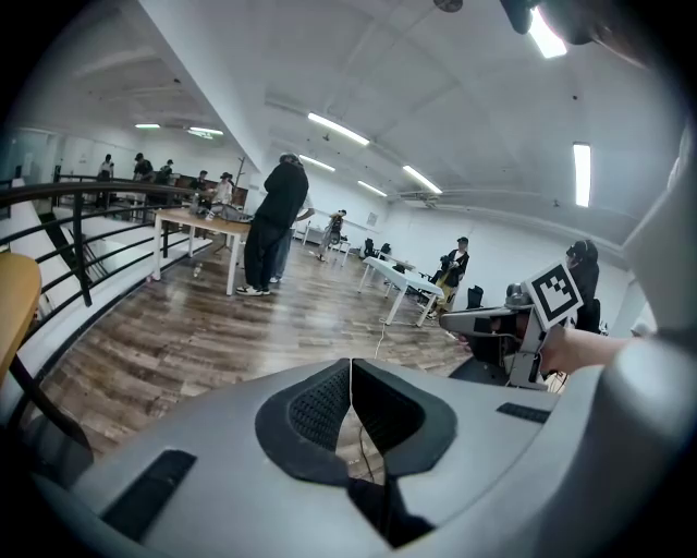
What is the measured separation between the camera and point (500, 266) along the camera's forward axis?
3099 millimetres

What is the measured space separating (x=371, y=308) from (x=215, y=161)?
7605 millimetres

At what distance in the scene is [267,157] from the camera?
17.111ft

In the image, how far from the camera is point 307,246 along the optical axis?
247.79 inches

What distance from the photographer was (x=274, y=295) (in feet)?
6.765

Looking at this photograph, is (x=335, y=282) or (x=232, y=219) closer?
(x=232, y=219)

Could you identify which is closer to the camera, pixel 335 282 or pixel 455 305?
pixel 335 282

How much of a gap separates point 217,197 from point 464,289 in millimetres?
6761

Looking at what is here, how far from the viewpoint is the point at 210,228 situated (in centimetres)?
132.1

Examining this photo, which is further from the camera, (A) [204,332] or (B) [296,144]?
(B) [296,144]

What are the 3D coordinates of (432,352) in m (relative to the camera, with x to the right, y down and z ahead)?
(1.168, 1.041, 2.038)

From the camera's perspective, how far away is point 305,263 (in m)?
4.078

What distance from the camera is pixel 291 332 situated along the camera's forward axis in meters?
1.515

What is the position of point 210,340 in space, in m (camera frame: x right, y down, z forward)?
(-1.073, 0.486, 1.011)

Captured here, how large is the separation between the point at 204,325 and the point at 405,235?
6616mm

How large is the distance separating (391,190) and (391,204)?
0.989 m

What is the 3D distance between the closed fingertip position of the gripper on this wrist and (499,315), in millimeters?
194

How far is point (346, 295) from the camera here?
2.995 m

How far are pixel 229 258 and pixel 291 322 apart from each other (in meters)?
1.953

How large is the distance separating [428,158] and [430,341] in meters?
4.433

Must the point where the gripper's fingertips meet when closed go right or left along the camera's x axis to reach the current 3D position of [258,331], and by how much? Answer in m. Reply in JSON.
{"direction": "left", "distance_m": 0.826}

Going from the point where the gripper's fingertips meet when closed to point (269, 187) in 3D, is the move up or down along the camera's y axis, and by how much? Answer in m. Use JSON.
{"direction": "up", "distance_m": 0.986}

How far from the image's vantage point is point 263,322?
4.907ft

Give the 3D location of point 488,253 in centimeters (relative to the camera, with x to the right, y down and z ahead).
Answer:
(352.1, -62.4, 341.3)

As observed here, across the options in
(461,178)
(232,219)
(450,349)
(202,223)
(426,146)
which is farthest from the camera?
(461,178)

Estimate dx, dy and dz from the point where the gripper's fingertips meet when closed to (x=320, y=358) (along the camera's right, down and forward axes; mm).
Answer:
(-256, 649, 1239)

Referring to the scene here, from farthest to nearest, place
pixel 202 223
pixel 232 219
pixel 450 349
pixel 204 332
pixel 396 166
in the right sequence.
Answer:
pixel 396 166 > pixel 450 349 > pixel 232 219 > pixel 202 223 > pixel 204 332
